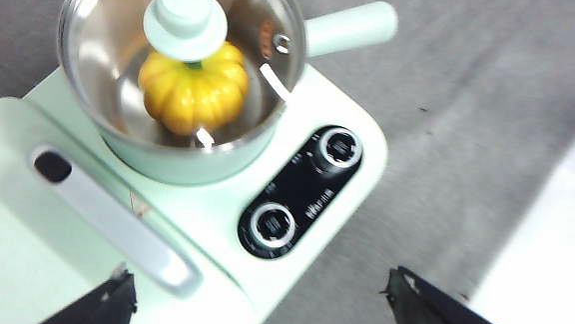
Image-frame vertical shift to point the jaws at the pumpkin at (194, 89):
up
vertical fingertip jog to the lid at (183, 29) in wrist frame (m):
up by 0.06
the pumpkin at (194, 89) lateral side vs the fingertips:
left
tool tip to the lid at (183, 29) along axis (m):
0.17
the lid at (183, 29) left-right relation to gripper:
left
